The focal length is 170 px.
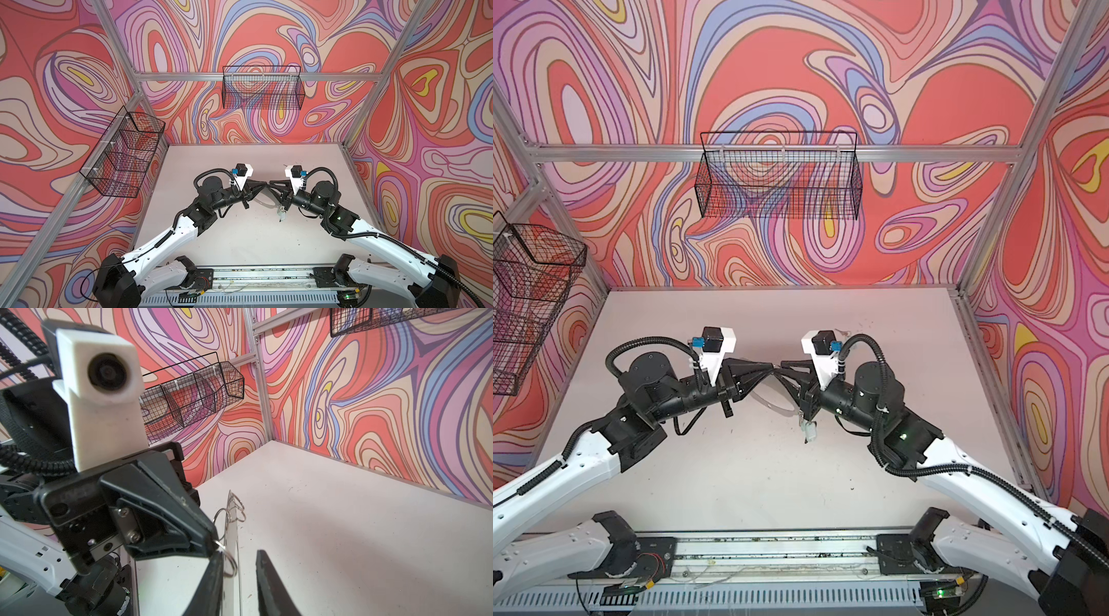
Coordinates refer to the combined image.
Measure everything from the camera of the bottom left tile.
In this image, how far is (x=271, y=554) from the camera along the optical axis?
1.351ft

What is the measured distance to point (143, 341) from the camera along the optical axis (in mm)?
545

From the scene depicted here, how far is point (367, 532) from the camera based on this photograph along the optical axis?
391mm

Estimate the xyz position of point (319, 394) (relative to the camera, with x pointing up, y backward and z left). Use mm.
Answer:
(225, -614, -299)

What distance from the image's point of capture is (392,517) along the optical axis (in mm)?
404

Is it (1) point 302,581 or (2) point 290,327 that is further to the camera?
(2) point 290,327

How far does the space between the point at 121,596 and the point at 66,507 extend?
423 mm

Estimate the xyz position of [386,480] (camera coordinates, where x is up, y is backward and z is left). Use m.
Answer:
(-0.051, -0.493, -0.432)

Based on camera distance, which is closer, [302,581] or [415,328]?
[302,581]

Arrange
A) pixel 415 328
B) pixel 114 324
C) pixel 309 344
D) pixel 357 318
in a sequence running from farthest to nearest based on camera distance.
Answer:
pixel 309 344
pixel 114 324
pixel 357 318
pixel 415 328

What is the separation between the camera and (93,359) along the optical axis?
91 mm

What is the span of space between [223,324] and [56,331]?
2.350 ft

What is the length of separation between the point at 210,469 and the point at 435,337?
29.65 inches

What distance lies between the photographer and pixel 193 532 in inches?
3.51

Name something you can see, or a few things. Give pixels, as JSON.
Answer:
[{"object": "keyring", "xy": [234, 568]}]

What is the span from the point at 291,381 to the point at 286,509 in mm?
475

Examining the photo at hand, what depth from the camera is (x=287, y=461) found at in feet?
2.31

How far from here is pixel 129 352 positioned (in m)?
0.10
